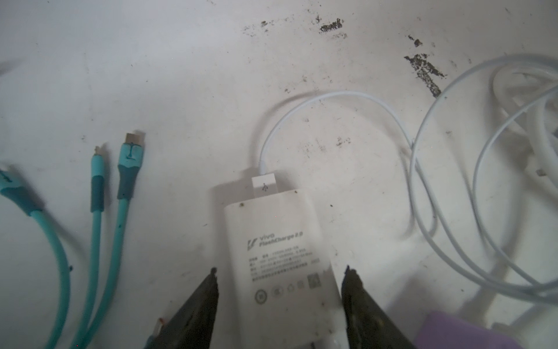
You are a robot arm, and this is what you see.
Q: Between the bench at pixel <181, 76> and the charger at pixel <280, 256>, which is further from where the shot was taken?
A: The bench.
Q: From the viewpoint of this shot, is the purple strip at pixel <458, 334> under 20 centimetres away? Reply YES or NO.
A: YES.
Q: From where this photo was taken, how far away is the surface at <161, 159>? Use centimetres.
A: 12.6 centimetres.
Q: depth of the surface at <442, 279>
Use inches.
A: 4.4 inches.
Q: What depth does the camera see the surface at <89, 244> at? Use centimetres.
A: 10.6 centimetres.
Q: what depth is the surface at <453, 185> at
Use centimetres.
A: 13.4 centimetres.
